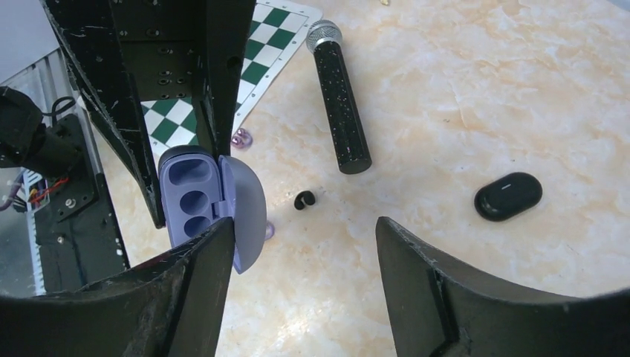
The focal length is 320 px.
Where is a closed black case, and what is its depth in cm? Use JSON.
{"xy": [508, 195], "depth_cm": 32.1}
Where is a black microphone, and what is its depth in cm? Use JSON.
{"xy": [339, 96], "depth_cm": 40.2}
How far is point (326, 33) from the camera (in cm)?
43.3
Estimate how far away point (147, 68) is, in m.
0.168
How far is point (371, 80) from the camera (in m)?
0.443
